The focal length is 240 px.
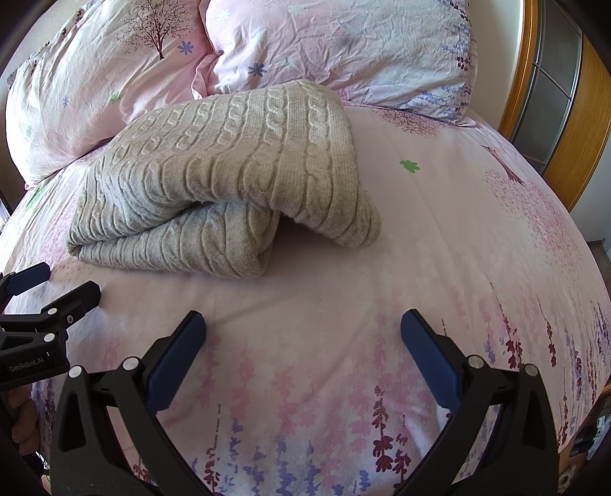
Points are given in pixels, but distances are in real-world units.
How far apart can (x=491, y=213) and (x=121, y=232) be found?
1.043ft

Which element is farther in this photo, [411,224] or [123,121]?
[123,121]

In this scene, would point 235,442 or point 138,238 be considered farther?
point 138,238

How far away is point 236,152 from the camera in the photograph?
98 millimetres

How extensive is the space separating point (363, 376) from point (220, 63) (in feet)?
1.337

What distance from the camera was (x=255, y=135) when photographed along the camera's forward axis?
0.107m

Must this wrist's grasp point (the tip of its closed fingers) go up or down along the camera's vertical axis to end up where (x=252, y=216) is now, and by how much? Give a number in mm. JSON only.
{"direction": "up", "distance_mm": 52}

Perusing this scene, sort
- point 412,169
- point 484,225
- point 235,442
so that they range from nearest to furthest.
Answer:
point 235,442 → point 484,225 → point 412,169

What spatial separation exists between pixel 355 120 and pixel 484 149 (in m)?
0.232

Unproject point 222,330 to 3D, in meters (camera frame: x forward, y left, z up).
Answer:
(0.115, 0.044, -0.042)

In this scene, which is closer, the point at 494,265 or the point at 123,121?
the point at 494,265

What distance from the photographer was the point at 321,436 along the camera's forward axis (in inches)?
3.29

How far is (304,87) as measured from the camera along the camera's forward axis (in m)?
0.130

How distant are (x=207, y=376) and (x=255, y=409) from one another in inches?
1.16

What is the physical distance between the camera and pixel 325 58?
239 mm

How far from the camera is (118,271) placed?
13.0 cm

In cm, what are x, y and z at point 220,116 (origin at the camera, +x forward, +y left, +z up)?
(11.9, 5.1, 8.2)

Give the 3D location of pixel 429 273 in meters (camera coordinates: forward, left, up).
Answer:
(0.139, -0.082, -0.015)

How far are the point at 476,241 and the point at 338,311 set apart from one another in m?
0.137

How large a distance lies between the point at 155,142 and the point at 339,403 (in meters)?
0.174

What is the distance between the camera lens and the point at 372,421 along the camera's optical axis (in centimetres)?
8.7

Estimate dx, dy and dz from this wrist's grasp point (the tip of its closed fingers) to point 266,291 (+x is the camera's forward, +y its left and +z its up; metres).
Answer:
(0.001, 0.023, 0.014)

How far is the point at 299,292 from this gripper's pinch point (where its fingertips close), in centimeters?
1.4

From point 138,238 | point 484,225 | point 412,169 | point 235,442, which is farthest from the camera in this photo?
point 412,169

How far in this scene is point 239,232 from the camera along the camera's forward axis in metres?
0.105

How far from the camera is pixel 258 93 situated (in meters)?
0.131

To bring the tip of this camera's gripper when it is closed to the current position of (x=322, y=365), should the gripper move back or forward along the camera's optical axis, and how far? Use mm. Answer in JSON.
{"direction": "back", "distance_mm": 23}
